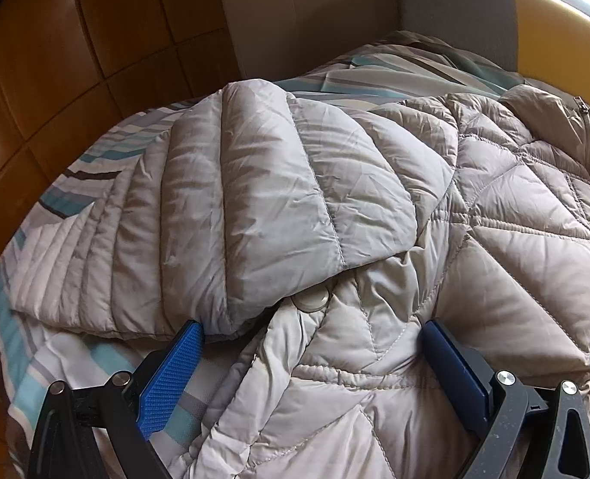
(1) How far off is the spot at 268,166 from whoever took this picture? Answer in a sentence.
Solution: Its depth is about 11.2cm.
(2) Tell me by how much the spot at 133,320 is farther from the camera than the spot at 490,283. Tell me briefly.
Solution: 3.3cm farther.
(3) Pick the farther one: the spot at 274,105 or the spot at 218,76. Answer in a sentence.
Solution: My answer is the spot at 218,76.
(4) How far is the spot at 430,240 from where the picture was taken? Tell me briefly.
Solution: 10.7cm.
